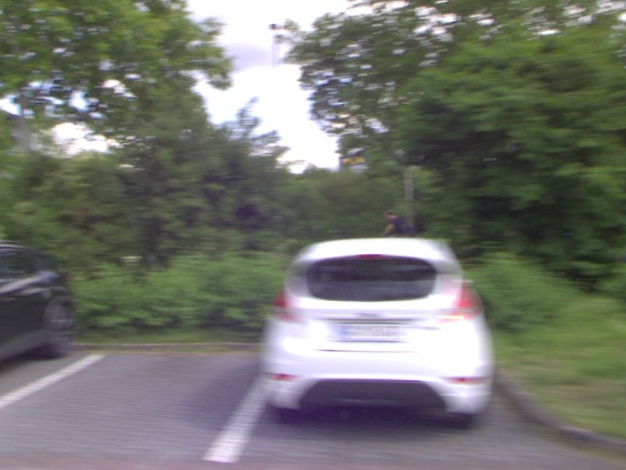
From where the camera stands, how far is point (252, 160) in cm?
1507

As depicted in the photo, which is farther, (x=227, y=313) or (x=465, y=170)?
(x=465, y=170)

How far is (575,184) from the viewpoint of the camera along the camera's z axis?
12.7m

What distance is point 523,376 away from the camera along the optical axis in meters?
6.80

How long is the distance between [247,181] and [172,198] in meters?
1.67

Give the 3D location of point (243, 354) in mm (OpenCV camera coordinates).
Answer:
(-925, 1516, 8872)

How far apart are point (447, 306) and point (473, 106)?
8.35 m

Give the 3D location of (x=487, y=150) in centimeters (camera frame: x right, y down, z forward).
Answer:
(326, -153, 1317)

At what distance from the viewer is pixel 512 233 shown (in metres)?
13.5

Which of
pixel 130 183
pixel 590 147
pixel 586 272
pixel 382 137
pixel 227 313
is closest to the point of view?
pixel 227 313

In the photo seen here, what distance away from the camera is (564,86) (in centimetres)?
1293

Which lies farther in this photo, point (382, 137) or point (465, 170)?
point (382, 137)

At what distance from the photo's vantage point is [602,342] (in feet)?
27.3

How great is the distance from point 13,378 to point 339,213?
8407mm

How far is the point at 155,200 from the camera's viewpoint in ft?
47.0

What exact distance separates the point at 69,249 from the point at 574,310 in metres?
9.87

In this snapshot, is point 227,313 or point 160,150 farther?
point 160,150

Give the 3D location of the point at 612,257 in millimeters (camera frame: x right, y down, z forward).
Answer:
(5712, 430, 13571)

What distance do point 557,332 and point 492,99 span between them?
5116 millimetres

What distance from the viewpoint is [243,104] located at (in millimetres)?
15257

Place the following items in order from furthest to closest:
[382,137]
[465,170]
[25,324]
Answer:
[382,137] → [465,170] → [25,324]

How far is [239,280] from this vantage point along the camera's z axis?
9.94 m

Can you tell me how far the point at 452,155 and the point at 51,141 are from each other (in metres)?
8.67
